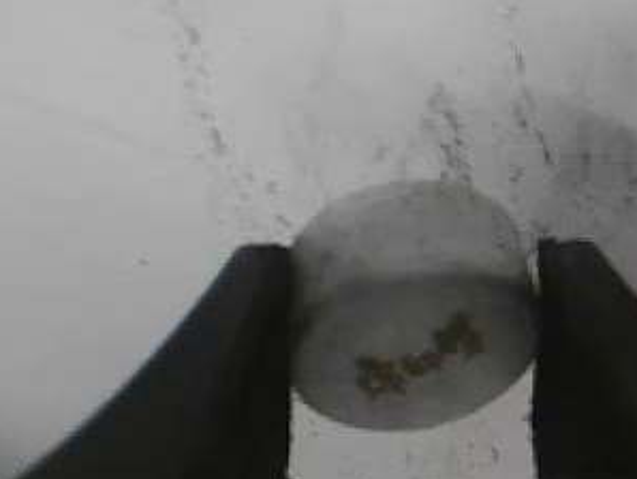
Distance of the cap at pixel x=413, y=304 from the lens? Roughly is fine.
112 mm
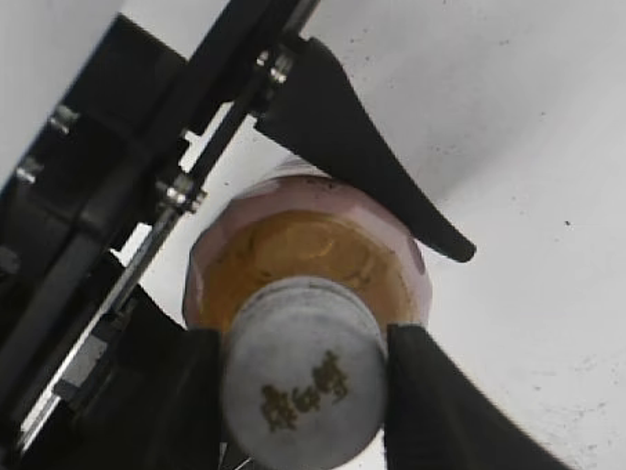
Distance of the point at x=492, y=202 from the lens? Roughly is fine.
320 mm
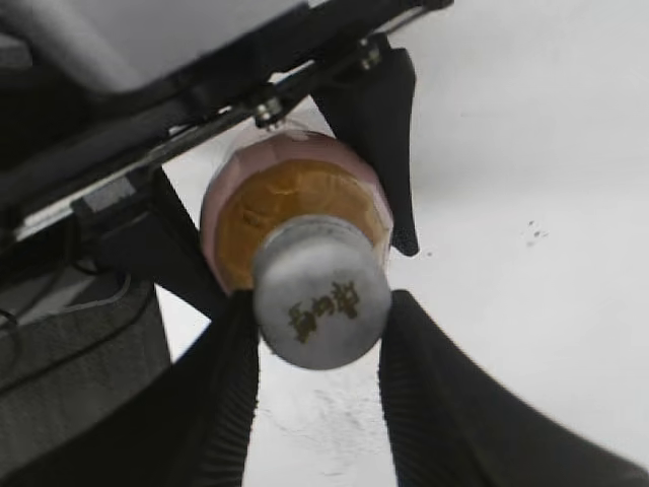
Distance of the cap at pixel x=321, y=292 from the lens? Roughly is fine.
97 mm
